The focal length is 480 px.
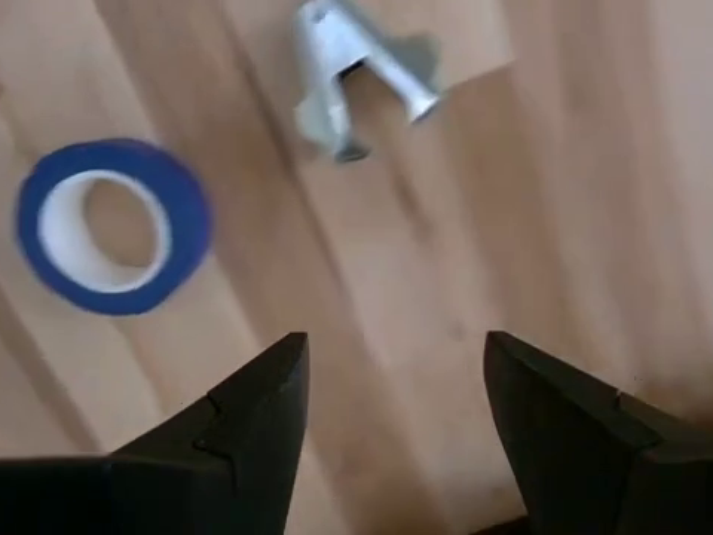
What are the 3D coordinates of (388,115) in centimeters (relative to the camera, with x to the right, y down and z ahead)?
(1.2, -5.8, 18.3)

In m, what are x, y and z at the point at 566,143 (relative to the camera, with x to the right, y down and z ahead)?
(0.082, -0.048, 0.187)

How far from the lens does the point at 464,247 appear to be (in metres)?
0.20

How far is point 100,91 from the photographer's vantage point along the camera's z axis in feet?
0.59

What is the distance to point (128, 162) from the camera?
6.24 inches

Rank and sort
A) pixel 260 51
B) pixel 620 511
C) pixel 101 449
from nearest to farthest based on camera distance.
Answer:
pixel 620 511 → pixel 260 51 → pixel 101 449

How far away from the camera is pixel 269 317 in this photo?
0.21 metres

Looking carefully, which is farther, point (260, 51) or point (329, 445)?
point (329, 445)

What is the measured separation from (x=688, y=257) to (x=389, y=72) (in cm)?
14.6

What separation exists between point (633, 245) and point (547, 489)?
153mm

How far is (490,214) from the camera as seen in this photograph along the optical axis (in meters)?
0.19

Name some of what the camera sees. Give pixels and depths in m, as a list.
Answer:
- blue tape roll [112, 225]: 0.194 m
- silver staple remover [339, 36]: 0.165 m

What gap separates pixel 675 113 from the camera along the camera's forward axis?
184mm

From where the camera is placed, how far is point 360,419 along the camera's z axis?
22.0 cm

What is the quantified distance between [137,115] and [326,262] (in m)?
0.09

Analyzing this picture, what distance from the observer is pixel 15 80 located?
0.18m

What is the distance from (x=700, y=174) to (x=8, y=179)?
274mm

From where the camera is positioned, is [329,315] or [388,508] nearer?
[329,315]
